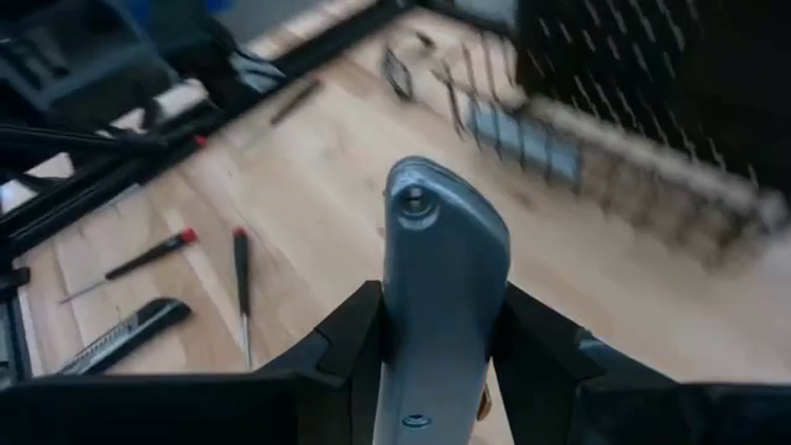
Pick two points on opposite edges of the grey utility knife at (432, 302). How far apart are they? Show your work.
Real span ≈ 2.5 cm
Endpoints: (383, 300), (501, 305)
Apparent span = √((501 - 383)² + (305 - 300)²) = 118 px
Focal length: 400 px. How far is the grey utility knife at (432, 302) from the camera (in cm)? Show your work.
Depth = focal length · real span / apparent span = 400 · 2.5 / 118 = 8.5 cm
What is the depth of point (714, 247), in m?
0.36
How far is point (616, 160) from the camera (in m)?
0.43
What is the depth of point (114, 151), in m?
0.53
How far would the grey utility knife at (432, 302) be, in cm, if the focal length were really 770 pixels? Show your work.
Depth = focal length · real span / apparent span = 770 · 2.5 / 118 = 16.3 cm
